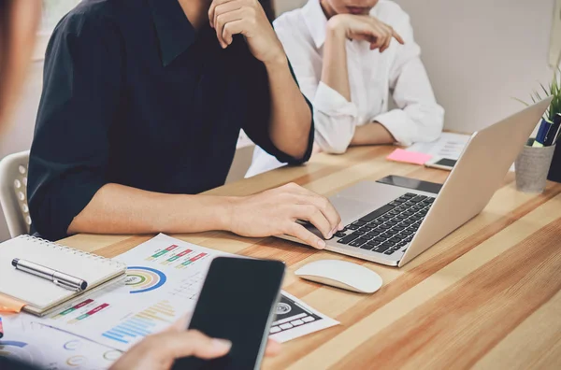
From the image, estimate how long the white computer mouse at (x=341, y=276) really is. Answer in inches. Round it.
4 in
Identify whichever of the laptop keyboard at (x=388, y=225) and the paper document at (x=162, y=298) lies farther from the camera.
the laptop keyboard
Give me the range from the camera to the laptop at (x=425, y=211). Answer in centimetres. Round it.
139 cm
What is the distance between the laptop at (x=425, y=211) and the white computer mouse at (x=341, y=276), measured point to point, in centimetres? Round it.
27 cm
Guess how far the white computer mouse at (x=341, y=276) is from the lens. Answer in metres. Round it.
1.16 m
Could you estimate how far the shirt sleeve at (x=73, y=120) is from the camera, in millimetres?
1330 mm
